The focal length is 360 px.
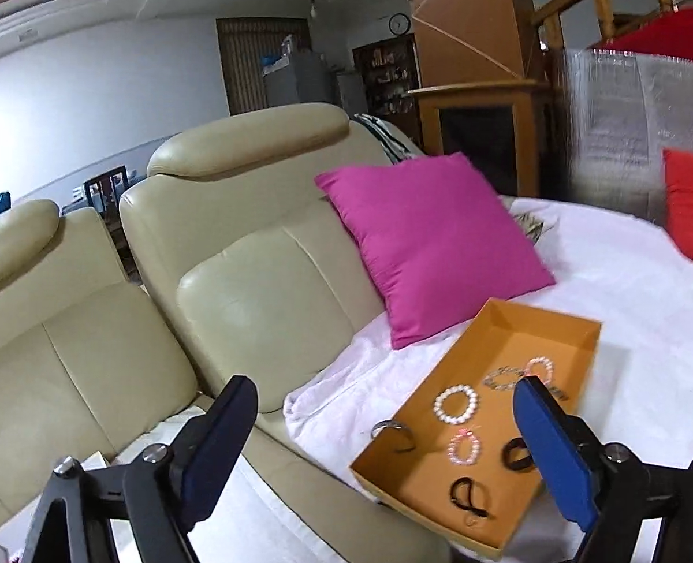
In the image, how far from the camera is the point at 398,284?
60.8 centimetres

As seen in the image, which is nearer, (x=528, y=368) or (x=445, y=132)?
(x=528, y=368)

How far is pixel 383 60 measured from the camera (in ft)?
15.25

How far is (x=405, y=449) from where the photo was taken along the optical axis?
422mm

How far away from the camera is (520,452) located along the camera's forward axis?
1.197 ft

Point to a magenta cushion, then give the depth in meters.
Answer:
(432,239), 0.611 meters

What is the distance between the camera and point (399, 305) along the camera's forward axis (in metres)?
0.61

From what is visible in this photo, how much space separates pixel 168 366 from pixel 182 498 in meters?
0.63

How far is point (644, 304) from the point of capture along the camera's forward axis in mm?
523

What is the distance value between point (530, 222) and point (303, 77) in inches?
163.34

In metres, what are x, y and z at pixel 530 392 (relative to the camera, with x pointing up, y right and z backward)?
(-0.037, 0.059, -0.101)

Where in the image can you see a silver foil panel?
(689,118)

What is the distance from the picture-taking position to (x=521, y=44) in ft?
2.69

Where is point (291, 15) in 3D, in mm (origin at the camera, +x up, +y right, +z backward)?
(3917, -921, -4144)

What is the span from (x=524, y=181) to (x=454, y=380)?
827mm

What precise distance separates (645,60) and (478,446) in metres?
1.24

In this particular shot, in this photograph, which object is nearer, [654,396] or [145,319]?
[654,396]

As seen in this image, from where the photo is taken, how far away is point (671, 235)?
722 mm

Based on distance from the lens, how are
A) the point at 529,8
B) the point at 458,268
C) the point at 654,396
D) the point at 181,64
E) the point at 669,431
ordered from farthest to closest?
the point at 181,64 > the point at 529,8 > the point at 458,268 > the point at 654,396 > the point at 669,431

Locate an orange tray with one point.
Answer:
[567, 325]
